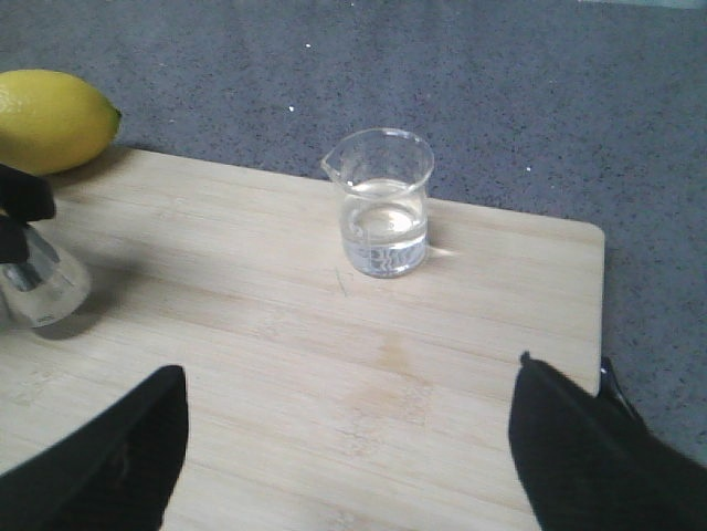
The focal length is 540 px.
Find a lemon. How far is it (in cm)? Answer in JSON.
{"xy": [57, 121], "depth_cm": 31.7}
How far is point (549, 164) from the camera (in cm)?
35.8
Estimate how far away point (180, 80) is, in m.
0.464
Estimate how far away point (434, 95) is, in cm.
42.3
